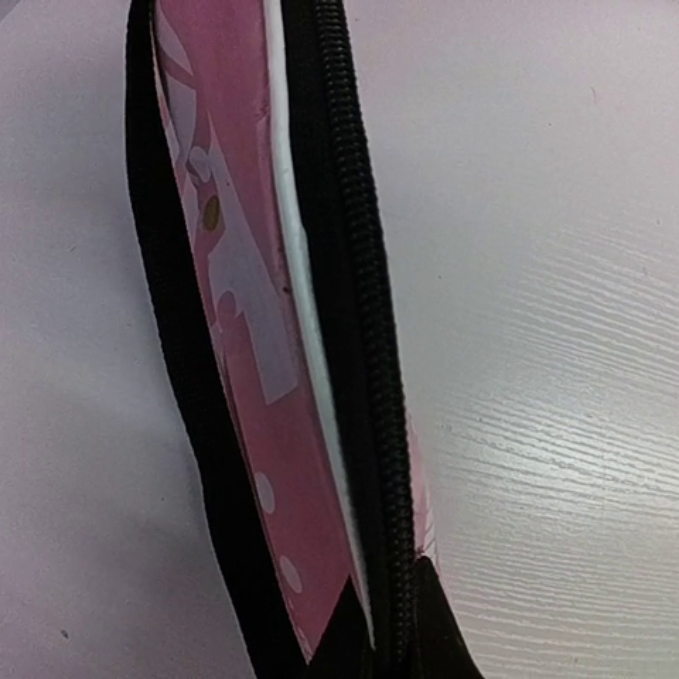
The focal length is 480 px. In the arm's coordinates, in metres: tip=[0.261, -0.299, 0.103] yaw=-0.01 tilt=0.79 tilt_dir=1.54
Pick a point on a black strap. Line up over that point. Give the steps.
Black strap: at (234, 519)
Spot straight below the gripper: (390, 580)
Offset right in the image ~ -0.064 m
Offset up in the image ~ 0.007 m
Image right, in the arm's axes = (cos(yaw), sin(yaw)) = (cos(-0.01), sin(-0.01)) = (1.000, -0.010)
Image up, in the arm's axes = (-sin(yaw), cos(yaw)) = (0.010, 1.000)
Move = offset right * image right + offset up * image up = -0.064 * (1.000, -0.010) + 0.007 * (0.010, 1.000) = (-0.064, 0.008) m
New position = tip + move = (0.261, -0.299) + (-0.064, 0.008) = (0.197, -0.291) m
Length of the move = sqrt((-0.064)**2 + 0.008**2) = 0.064 m
Already lined up (within 0.02 m)? 0.064 >= 0.02, so no
